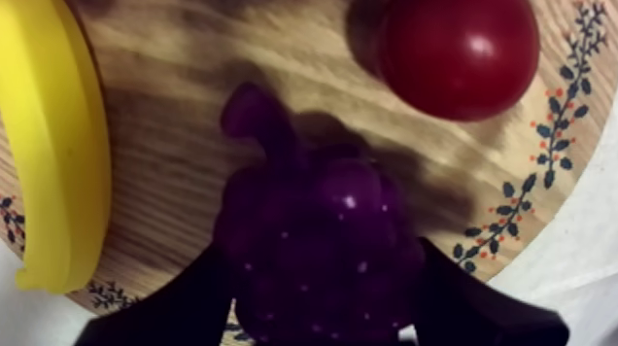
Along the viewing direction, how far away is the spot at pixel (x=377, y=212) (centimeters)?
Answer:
10.4 centimeters
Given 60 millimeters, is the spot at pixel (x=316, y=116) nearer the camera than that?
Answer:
no
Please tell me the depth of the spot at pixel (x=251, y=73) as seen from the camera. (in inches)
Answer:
5.1 inches
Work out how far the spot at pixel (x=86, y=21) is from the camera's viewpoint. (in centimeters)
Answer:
11.6 centimeters
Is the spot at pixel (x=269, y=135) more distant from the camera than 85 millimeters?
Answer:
yes
